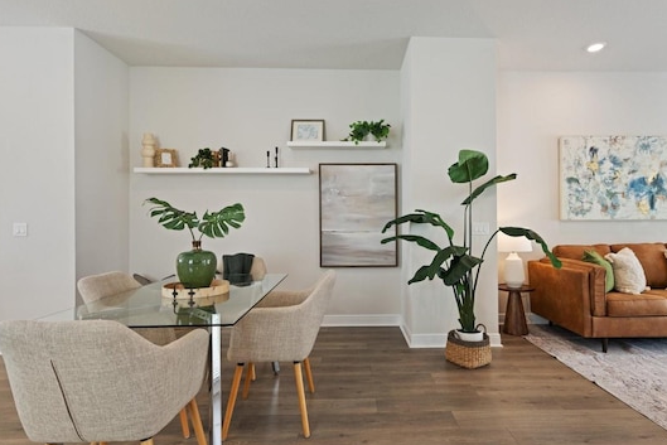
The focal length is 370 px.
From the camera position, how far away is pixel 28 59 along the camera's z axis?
3563mm

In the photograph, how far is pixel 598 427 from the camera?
2013 mm

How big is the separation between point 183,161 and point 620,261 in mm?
4743

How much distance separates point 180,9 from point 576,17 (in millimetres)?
3395

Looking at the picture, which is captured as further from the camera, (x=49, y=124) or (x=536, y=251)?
(x=536, y=251)

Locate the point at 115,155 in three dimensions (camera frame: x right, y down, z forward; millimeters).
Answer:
(-2314, -713, 4108)

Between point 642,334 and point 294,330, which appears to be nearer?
point 294,330

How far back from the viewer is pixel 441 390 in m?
2.55

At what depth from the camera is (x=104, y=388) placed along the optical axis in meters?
1.29

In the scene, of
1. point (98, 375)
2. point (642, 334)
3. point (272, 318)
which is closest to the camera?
point (98, 375)

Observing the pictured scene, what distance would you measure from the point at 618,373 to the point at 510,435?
146 cm

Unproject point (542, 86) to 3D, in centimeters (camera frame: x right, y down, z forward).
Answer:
(253, -164, 426)

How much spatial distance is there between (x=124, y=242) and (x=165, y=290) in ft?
8.19

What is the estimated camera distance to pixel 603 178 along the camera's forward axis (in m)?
4.12

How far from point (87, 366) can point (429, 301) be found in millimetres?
2817

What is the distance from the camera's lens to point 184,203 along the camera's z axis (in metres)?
4.33

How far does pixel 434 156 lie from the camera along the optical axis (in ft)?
11.4

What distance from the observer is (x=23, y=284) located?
11.6ft

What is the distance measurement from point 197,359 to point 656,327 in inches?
151

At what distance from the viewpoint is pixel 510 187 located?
167 inches

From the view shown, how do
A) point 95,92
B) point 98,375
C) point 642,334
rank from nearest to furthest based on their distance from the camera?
point 98,375 → point 642,334 → point 95,92

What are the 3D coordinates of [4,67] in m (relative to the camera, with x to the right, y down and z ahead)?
(-2.97, -1.41, 3.57)
